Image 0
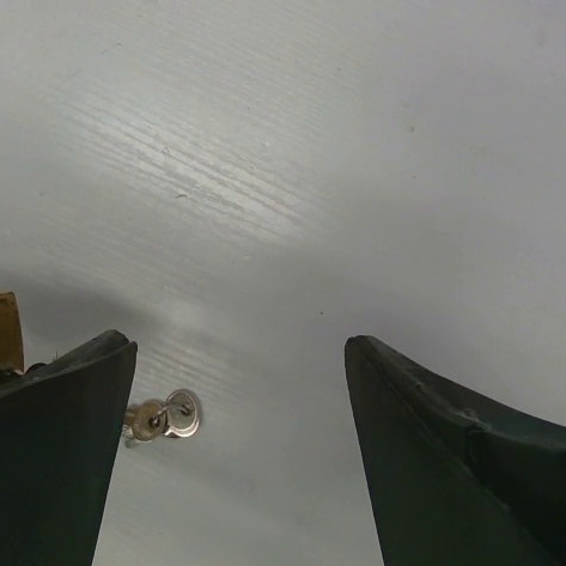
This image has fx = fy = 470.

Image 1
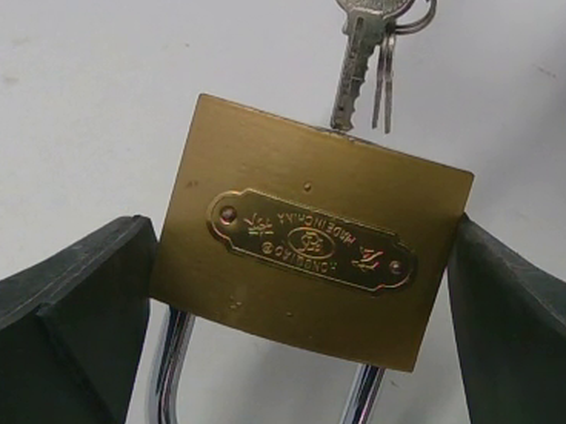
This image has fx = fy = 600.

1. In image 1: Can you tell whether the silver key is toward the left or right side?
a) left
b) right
b)
